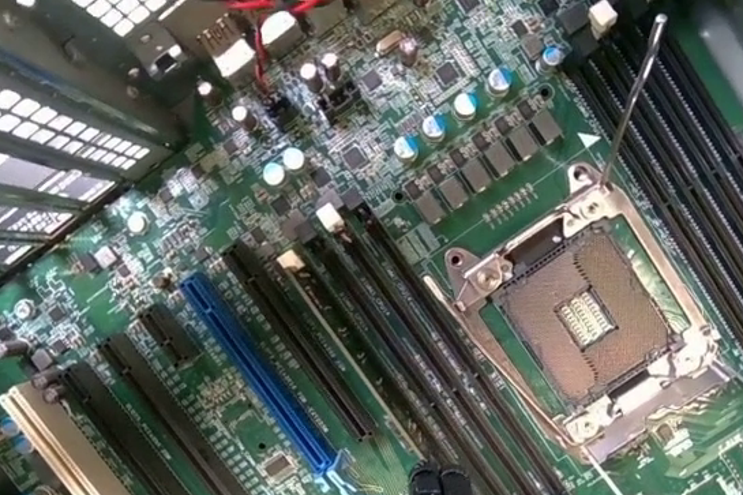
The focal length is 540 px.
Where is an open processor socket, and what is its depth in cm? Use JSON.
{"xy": [593, 310], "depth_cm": 20.7}
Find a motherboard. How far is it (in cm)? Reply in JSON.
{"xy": [370, 171], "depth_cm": 20.3}
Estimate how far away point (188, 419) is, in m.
0.215
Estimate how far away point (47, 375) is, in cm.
20.5
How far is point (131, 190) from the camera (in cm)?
20.7
